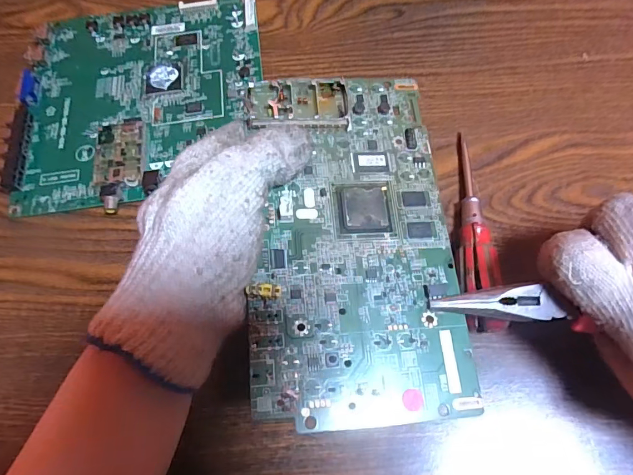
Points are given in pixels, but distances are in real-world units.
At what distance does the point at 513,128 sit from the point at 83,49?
0.341 meters

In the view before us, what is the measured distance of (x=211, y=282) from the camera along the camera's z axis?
0.175 metres

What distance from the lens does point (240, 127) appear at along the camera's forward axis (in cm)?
22.4

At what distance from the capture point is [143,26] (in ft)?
1.145

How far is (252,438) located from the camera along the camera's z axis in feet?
0.769

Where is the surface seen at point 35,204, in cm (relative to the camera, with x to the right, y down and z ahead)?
(-19.2, -2.3, 28.9)

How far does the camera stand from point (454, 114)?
1.017ft

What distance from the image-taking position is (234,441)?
234 mm

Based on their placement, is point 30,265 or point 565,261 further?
point 30,265

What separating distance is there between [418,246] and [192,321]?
0.116 meters

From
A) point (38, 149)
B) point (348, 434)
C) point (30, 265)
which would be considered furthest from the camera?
point (38, 149)

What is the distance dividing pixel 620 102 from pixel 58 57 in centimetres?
43.2

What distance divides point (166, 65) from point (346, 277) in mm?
240

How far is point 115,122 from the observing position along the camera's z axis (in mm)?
311

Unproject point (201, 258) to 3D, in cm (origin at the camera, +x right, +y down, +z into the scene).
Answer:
(-4.7, 0.9, 17.2)

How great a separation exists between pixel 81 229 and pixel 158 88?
0.400ft

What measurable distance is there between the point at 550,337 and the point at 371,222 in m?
0.130

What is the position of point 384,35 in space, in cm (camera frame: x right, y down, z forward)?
(5.5, -16.5, 34.4)

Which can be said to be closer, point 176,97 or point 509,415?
point 509,415

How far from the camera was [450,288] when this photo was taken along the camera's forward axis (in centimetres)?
20.7

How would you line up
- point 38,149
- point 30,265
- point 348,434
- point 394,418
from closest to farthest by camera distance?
point 394,418, point 348,434, point 30,265, point 38,149

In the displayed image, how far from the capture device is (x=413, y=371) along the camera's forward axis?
19.3 centimetres

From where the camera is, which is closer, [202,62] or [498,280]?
[498,280]
